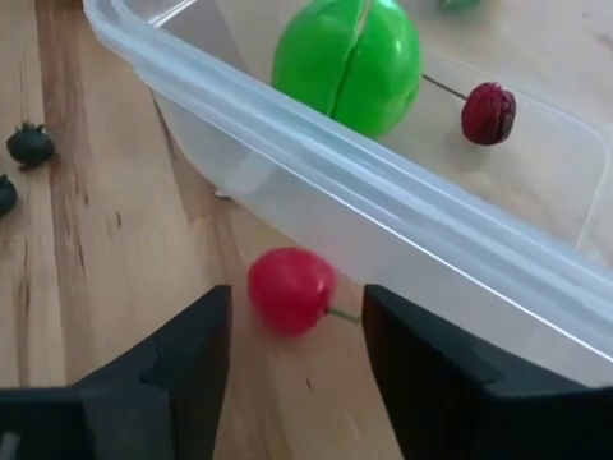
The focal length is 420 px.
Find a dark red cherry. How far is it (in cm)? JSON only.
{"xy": [488, 113], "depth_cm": 15.8}
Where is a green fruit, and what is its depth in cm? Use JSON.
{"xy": [348, 61], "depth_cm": 12.8}
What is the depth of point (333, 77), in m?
0.131
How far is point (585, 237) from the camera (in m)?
0.148
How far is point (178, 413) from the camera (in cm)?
6.0
